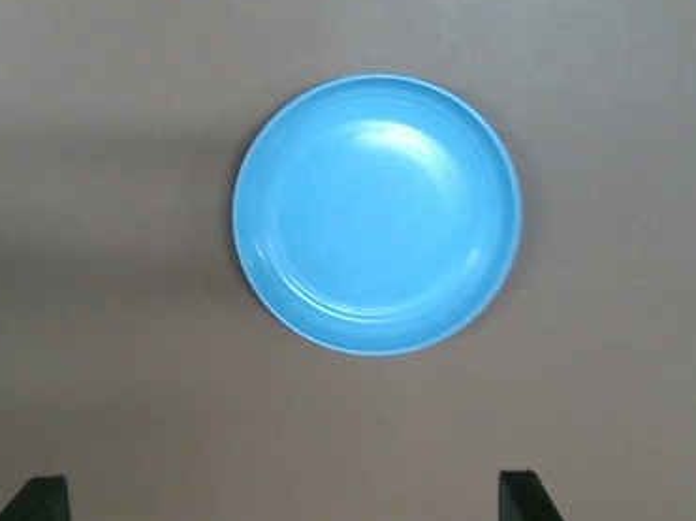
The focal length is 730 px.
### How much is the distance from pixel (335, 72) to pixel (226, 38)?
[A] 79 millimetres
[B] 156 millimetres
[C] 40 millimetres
A

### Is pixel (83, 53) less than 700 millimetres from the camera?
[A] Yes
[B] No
A

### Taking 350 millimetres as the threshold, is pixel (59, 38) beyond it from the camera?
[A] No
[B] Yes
B

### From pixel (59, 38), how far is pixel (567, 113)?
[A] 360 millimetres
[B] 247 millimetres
A

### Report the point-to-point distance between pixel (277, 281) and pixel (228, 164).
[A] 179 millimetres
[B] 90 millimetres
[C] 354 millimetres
B

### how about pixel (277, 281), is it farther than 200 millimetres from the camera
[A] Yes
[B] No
A

